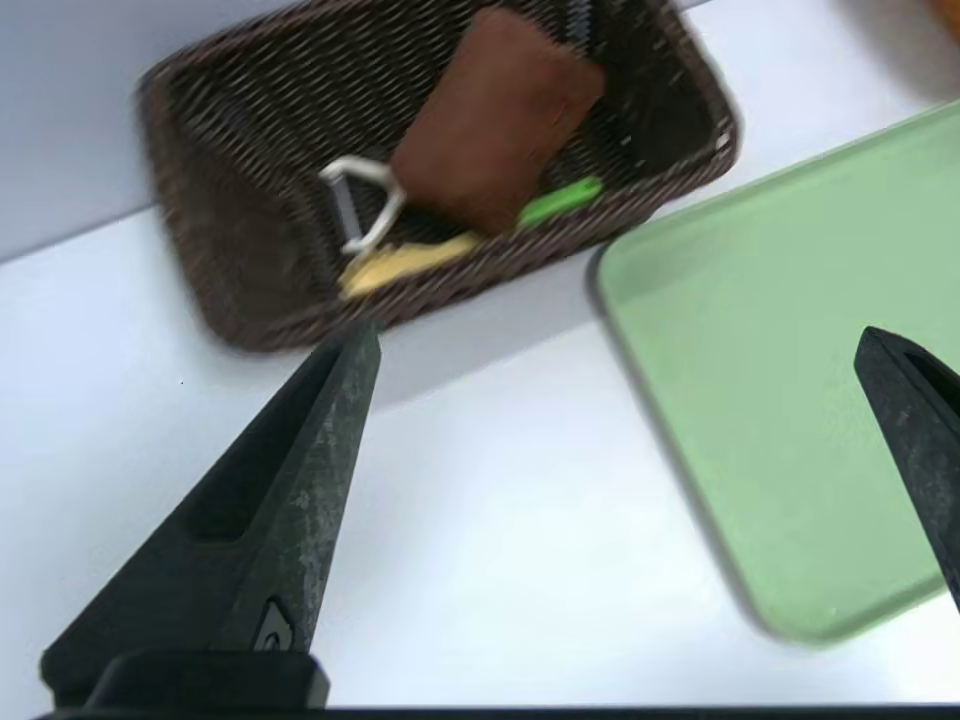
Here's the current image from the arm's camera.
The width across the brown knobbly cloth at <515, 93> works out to 7.9 centimetres.
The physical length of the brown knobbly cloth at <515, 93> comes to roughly 12.1 centimetres.
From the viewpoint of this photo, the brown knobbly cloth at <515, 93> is 37.2 centimetres away.
